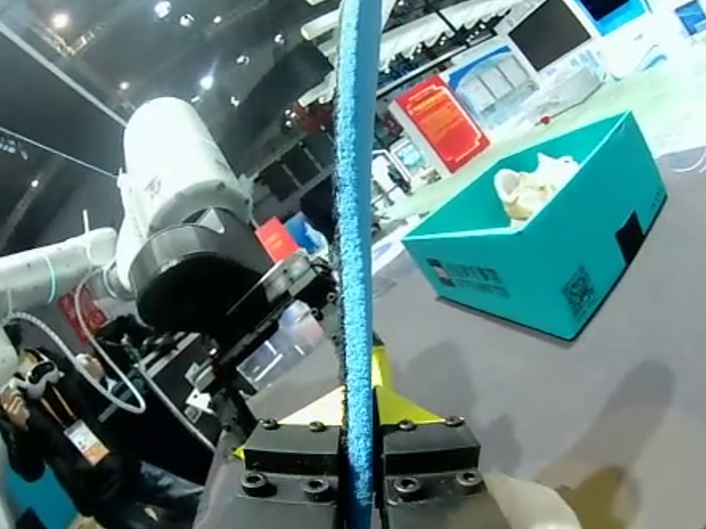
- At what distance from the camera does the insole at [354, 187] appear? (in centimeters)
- 7.4cm
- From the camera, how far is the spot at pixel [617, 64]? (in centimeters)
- 378.9cm
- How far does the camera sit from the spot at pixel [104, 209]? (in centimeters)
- 574.6cm
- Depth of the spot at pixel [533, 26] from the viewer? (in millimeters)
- 4416mm
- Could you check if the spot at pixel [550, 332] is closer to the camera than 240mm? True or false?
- False
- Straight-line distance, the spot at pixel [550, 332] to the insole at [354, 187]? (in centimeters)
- 34.8cm
